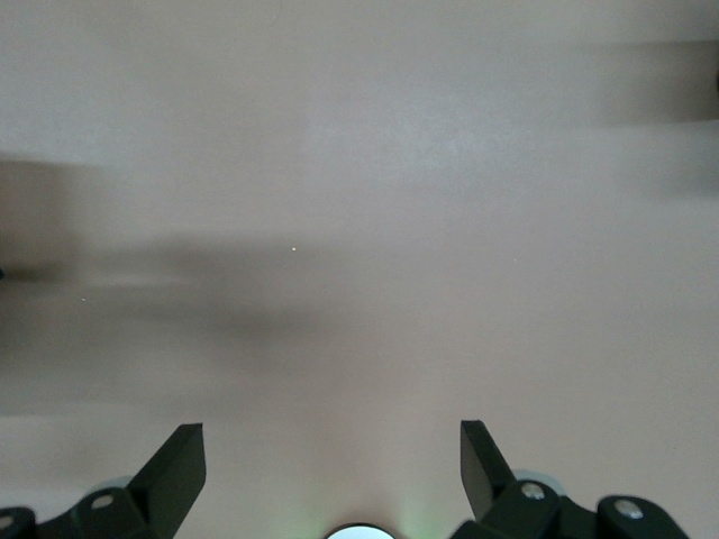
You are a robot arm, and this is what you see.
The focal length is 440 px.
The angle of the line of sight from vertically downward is 11°.
